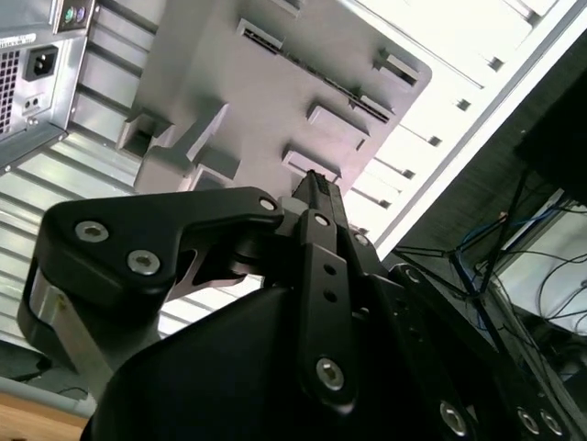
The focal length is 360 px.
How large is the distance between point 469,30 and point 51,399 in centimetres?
107.0

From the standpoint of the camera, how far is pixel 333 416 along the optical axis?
61 millimetres

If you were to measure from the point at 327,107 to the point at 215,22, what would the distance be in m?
0.115

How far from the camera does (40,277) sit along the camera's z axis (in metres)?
0.077

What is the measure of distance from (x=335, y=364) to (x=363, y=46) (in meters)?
0.287

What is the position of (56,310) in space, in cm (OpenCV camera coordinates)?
(-5.2, 2.0, 7.9)

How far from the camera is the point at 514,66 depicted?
12.05 inches

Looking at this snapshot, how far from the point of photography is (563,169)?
1.011 m

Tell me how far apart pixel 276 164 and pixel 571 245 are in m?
1.306

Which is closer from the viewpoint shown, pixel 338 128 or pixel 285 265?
pixel 285 265

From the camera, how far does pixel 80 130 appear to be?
35.0cm

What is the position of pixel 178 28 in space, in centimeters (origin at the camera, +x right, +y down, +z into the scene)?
(-9.4, -15.5, 29.6)

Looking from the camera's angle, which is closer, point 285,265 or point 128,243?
point 128,243

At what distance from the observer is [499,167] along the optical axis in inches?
47.59

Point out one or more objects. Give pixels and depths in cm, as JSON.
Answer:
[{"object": "holder", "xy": [228, 84], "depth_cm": 31.7}]

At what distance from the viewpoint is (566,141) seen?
3.361 ft

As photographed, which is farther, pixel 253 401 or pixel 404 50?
pixel 404 50

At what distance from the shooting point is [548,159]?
3.510 ft
